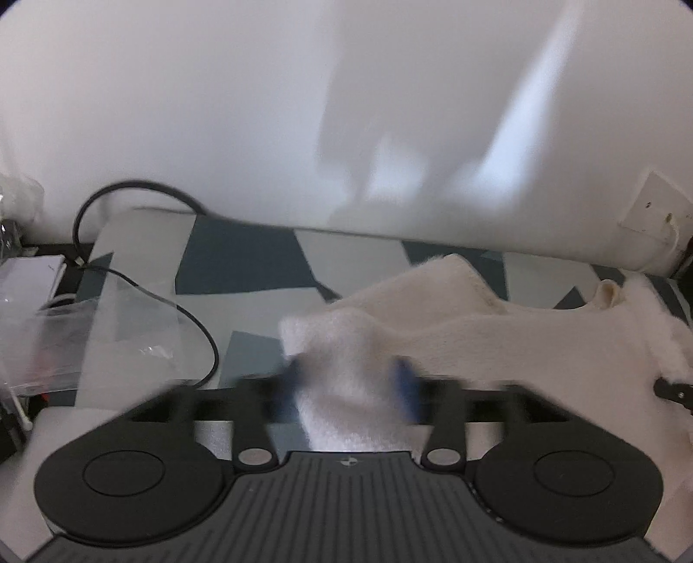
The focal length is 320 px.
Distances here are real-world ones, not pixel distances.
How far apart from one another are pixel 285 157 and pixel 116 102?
0.503 feet

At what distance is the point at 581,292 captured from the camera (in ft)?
0.964

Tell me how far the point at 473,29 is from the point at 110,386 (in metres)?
0.351

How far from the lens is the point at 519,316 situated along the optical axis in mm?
217

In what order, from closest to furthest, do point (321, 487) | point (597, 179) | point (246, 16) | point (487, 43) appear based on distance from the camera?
point (321, 487), point (246, 16), point (487, 43), point (597, 179)

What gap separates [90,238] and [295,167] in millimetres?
211

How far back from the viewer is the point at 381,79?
0.197 metres

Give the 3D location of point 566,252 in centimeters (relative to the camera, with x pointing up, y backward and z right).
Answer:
(3.9, -33.4, 27.3)

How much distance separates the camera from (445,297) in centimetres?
21.5

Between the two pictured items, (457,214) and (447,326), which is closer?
(447,326)

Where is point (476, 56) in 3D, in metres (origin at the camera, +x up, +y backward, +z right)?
(0.170, -0.182, 0.096)

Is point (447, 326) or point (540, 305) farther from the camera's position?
point (540, 305)

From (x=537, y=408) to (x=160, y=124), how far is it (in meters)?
0.285

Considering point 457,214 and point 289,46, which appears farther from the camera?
point 457,214

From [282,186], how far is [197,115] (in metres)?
0.093

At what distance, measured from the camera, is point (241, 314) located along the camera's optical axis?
0.214 meters

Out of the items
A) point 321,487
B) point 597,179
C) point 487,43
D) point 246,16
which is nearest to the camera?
point 321,487

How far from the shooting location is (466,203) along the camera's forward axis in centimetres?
27.8

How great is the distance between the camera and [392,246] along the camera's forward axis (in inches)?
11.29

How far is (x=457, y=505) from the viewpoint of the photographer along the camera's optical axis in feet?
0.149

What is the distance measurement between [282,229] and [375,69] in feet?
0.512

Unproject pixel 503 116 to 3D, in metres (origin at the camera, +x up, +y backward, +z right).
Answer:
(0.139, -0.218, 0.129)

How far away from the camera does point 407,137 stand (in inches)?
9.13
